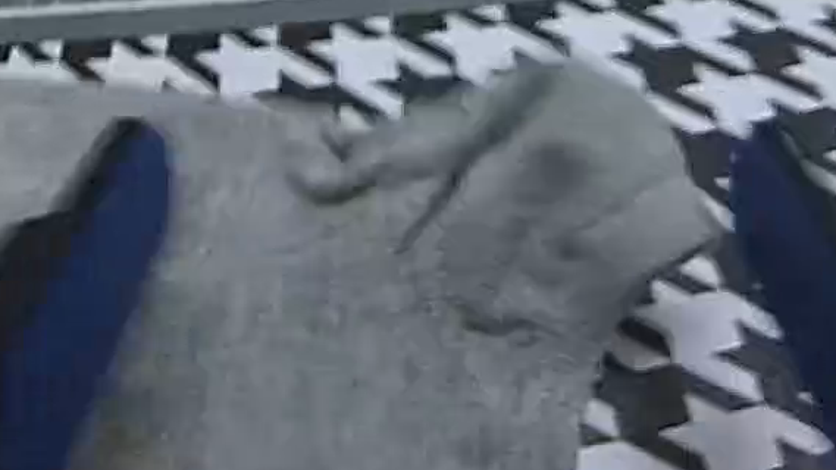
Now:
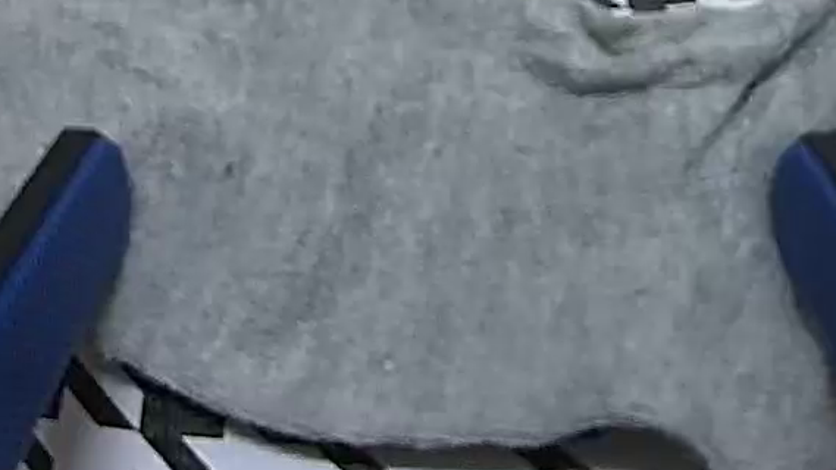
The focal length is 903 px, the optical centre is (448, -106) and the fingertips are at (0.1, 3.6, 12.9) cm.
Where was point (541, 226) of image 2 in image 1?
[280, 315]
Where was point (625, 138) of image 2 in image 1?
[348, 234]
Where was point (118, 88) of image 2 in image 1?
out of view
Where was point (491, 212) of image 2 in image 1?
[244, 305]
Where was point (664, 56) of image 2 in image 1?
[372, 159]
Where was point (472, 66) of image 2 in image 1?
[241, 179]
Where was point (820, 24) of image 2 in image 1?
[514, 117]
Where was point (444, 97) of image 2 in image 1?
[216, 206]
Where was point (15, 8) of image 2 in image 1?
out of view
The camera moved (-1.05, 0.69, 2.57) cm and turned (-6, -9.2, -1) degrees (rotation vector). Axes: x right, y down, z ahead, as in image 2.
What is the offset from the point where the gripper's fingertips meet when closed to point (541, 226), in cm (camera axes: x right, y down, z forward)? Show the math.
In image 1: (280, 315)
Lens distortion: too large to triangulate
Estimated depth ≈ 11.1 cm
Right of the camera ≈ 1.2 cm
Down from the camera ≈ 4.3 cm
Offset = (right, down, depth) - fingertips = (1.2, 4.3, 11.1) - (0.1, 3.6, 12.9) = (1.1, 0.7, -1.8) cm
Between the fingers? yes
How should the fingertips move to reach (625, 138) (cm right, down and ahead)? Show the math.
In image 1: (348, 234)
Lens distortion: too large to triangulate
Estimated depth ≈ 11.8 cm
Right of the camera = (x - centre x) * depth / focal length = (625 - 448) * 11.8 / 903 = 2.3 cm
Down from the camera = (y - centre y) * depth / focal length = (138 - (-106)) * 11.8 / 903 = 3.2 cm
Offset = (right, down, depth) - fingertips = (2.3, 3.2, 11.8) - (0.1, 3.6, 12.9) = (2.2, -0.4, -1.1) cm
Between the fingers? maybe
